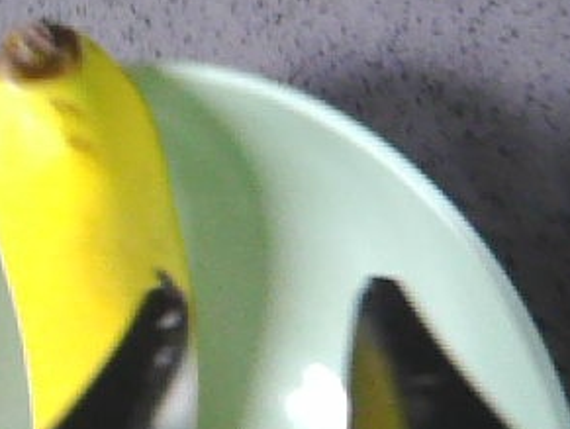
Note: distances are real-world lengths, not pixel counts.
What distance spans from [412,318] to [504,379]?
84 mm

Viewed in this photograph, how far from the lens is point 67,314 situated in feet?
0.693

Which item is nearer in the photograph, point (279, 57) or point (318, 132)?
point (318, 132)

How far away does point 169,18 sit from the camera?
32.3 centimetres

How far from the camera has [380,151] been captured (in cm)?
18.7

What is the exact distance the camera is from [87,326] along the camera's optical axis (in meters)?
0.213

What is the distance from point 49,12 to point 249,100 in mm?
164

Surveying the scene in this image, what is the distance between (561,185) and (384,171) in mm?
107

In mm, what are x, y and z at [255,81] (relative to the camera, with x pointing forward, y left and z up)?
(199, 6, 28)

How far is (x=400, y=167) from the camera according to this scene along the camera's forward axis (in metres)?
0.185

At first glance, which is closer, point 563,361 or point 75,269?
point 75,269

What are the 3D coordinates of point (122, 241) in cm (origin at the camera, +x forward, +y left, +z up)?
(20.5, 3.5, -0.6)

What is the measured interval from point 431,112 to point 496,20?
35mm

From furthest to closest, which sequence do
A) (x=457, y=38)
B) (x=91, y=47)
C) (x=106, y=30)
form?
(x=106, y=30), (x=457, y=38), (x=91, y=47)

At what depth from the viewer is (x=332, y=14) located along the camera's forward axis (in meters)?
0.307

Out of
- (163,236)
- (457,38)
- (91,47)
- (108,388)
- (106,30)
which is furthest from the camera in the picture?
(106,30)

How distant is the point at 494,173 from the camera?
282 mm

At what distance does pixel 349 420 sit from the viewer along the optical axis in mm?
117

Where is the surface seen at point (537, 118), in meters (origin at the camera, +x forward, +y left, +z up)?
(0.281, -0.074, 0.028)

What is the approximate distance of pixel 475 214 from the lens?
11.05 inches

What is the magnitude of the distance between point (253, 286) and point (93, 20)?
124 mm

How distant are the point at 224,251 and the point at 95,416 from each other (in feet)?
0.572

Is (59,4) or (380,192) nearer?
(380,192)
